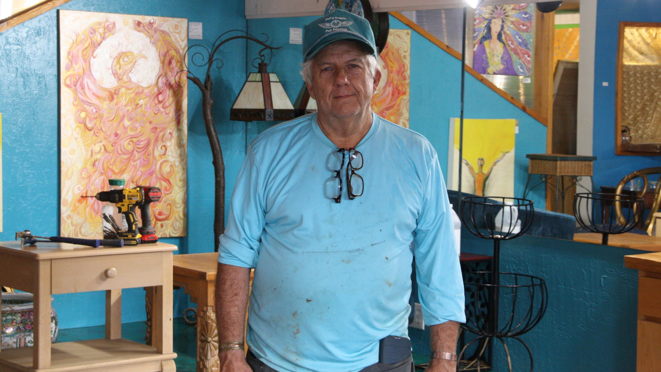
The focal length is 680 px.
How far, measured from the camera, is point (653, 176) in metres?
3.60

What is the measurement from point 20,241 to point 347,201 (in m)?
1.90

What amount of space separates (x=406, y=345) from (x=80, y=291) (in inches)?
59.6

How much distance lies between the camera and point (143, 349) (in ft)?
9.91

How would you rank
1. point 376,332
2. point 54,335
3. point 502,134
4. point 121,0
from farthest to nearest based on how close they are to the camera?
point 121,0 > point 502,134 > point 54,335 > point 376,332

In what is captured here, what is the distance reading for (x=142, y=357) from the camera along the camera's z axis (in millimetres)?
2920

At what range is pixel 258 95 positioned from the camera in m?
5.27

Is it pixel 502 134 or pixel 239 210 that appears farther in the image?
pixel 502 134

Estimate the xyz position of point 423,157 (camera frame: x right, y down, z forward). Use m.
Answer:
(0.25, -0.08, 1.82)

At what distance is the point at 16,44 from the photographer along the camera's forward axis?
4.76m

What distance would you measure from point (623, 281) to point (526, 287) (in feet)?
2.09

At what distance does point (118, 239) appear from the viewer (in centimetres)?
293

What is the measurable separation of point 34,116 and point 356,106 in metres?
3.78

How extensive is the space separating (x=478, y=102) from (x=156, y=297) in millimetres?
2442

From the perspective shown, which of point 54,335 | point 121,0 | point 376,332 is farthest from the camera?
point 121,0

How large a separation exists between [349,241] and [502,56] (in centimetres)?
296

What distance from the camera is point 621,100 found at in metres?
3.70

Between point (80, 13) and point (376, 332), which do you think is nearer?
point (376, 332)

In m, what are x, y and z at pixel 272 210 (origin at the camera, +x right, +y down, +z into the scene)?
(-0.15, 0.06, 1.76)

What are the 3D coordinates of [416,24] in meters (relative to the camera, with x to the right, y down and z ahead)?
(0.60, -1.12, 4.72)

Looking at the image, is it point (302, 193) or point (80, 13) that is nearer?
point (302, 193)

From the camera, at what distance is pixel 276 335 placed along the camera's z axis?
174 centimetres

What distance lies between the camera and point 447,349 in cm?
182
